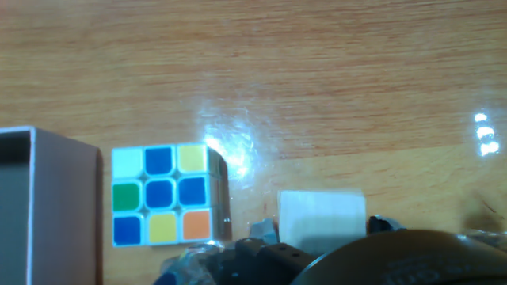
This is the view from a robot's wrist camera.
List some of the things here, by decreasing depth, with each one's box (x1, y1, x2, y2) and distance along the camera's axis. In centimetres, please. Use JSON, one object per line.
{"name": "white open box", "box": [0, 127, 97, 285], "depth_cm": 20.2}
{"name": "rubik's cube", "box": [112, 143, 223, 247], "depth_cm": 20.0}
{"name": "white block", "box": [278, 191, 367, 255], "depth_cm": 19.4}

